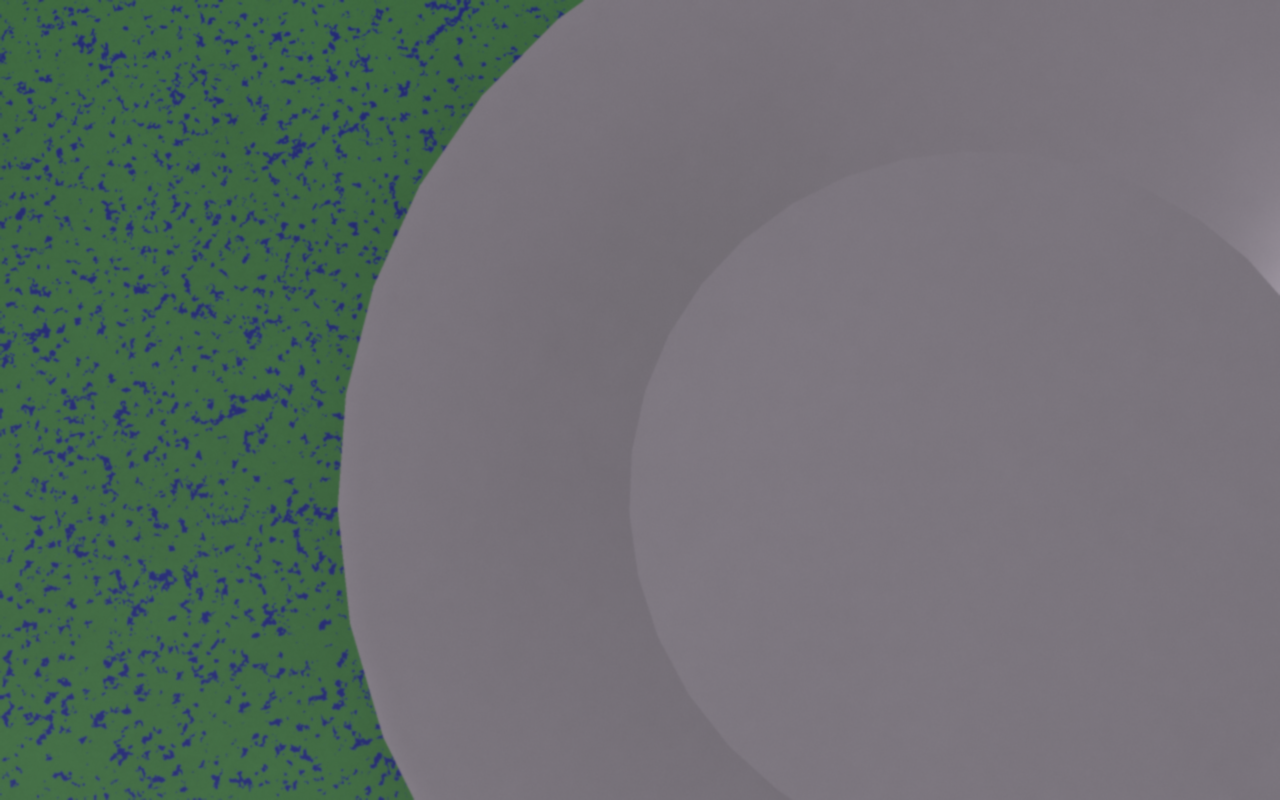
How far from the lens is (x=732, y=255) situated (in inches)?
13.19

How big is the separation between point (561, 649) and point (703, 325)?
0.052 meters

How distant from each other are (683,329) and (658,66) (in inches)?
1.50

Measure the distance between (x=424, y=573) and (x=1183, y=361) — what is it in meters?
0.113

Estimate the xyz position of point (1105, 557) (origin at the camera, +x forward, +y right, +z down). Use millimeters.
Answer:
(324, 65, 22)

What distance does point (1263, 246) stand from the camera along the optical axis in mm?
335

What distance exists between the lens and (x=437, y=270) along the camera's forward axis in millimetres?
322

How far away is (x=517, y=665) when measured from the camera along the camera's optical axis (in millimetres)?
312

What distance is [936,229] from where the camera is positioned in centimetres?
33.6

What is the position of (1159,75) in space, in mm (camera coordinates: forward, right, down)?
(336, 76, -47)

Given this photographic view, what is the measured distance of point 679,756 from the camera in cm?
31.4

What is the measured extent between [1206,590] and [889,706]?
0.157 ft

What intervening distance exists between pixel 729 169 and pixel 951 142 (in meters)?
0.033

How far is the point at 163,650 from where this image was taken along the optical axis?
324 mm

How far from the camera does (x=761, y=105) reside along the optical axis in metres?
0.335

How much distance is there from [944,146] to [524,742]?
10.7cm

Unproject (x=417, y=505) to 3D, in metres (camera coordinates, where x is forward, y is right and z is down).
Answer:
(0.315, -0.030, 0.014)

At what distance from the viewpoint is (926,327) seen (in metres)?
0.333
